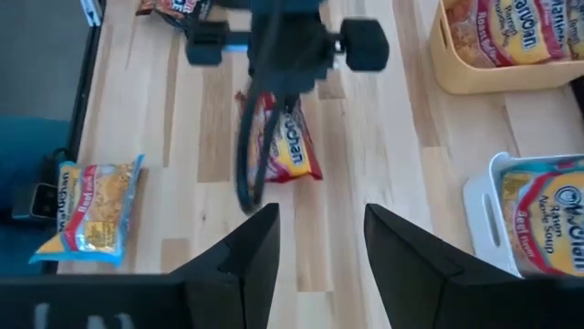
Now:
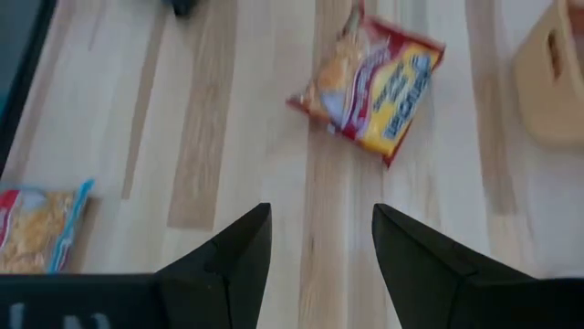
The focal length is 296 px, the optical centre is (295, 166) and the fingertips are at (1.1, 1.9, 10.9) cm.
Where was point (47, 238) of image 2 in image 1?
[121, 191]
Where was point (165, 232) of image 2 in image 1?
[196, 186]
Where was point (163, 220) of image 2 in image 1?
[194, 179]
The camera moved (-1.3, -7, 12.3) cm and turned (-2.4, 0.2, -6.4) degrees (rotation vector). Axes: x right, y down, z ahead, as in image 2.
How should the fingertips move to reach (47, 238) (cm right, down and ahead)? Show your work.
Match in image 1: (121, 191)
Lens distortion: small
With the camera's turn undone = (121, 191) rotated by (2.4, -0.2, 6.4) degrees = (119, 159)
Shift in y = 159 - 238 = -79 px
Pixels from centre = 159 - 166 = -7 px
Depth = (focal length · move down - pixels from centre · move ahead) / shift = (296 · (-7) - (-7) · 12.3) / (-79) = (-2072 - (-86.1)) / (-79) = -1985.9 / (-79) = 25.1 cm
Right of the camera ≈ -21.3 cm
Down from the camera ≈ 6.2 cm
Offset = (right, down, depth) - fingertips = (-21.3, 6.2, 25.1) - (1.1, 1.9, 10.9) = (-22.4, 4.3, 14.2) cm
Would closing now pinch that exact spot? no
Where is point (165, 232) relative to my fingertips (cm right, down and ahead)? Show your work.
Match in image 1: (196, 186)
Lens distortion: small
With the camera's turn undone = (196, 186) rotated by (2.4, -0.2, 6.4) degrees = (194, 162)
Shift in y = 162 - 232 = -70 px
Pixels from centre = 162 - 166 = -4 px
Depth = (focal length · move down - pixels from centre · move ahead) / shift = (296 · (-7) - (-4) · 12.3) / (-70) = (-2072 - (-49.2)) / (-70) = -2022.8 / (-70) = 28.9 cm
Right of the camera = (x - centre x) · depth / focal length = (165 - 295) · 28.9 / 296 = -12.7 cm
Down from the camera = (y - centre y) · depth / focal length = (232 - 166) · 28.9 / 296 = 6.4 cm
Offset = (right, down, depth) - fingertips = (-12.7, 6.4, 28.9) - (1.1, 1.9, 10.9) = (-13.8, 4.5, 18.0) cm
Would closing now pinch that exact spot? no
